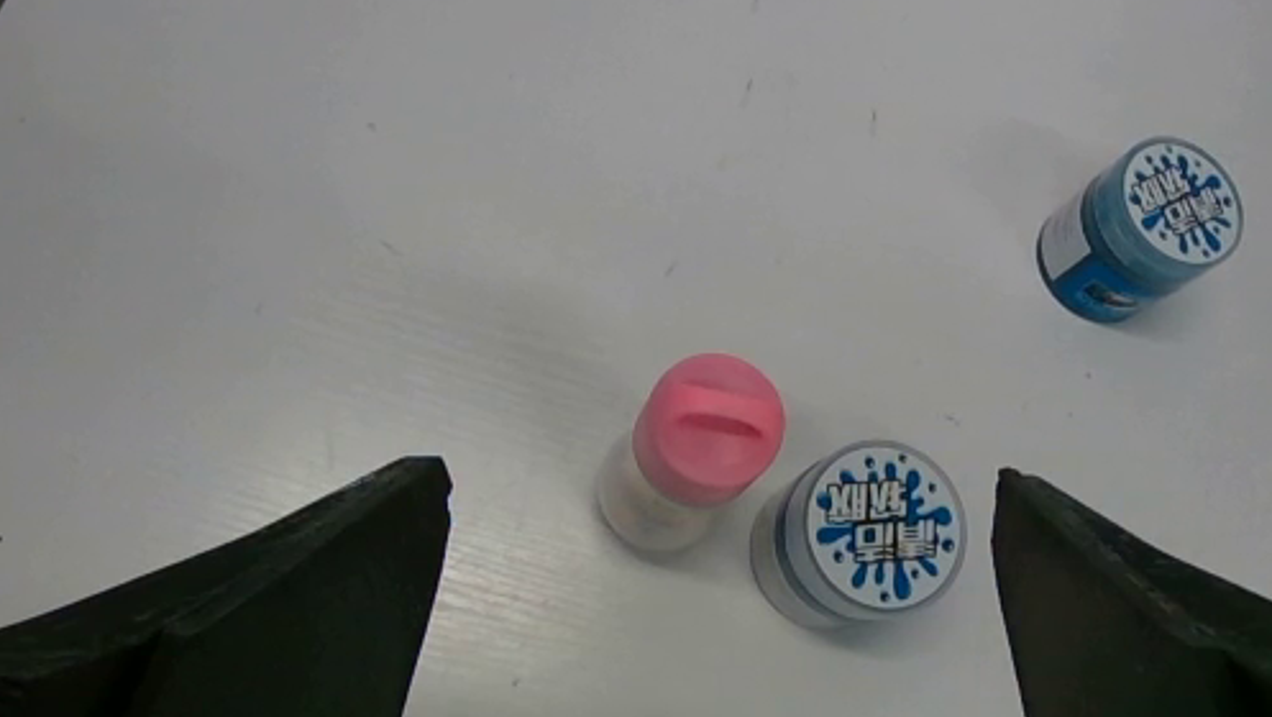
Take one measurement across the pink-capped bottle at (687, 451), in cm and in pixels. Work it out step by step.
Physical size ~ 3.7 cm
Edges: (644, 411), (736, 496)
Size in the image = sqrt((736 - 644)**2 + (496 - 411)**2) = 125 px
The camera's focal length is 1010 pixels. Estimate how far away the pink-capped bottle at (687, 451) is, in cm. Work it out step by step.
Depth = focal length * physical size / size in the image = 1010 * 3.7 / 125 = 29.9 cm
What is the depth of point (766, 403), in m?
0.29
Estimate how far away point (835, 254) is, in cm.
46.3
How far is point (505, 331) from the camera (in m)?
0.41
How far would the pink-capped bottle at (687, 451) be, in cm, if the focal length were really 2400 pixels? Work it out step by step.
Depth = focal length * physical size / size in the image = 2400 * 3.7 / 125 = 71.0 cm
